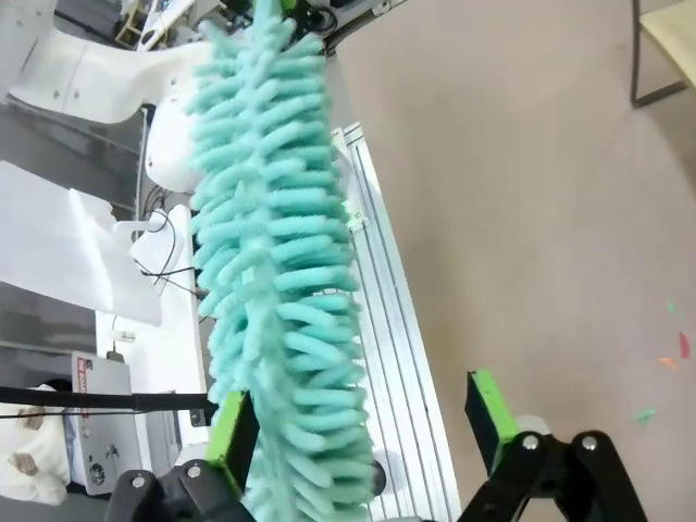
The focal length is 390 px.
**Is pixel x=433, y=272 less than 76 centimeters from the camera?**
Yes

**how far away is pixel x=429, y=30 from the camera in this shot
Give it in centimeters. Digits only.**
57

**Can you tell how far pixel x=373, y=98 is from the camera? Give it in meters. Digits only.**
0.61

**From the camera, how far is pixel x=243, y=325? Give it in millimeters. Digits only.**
169

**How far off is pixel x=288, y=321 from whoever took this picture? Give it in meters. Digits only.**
0.17

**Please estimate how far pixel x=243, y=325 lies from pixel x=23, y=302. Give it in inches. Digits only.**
95

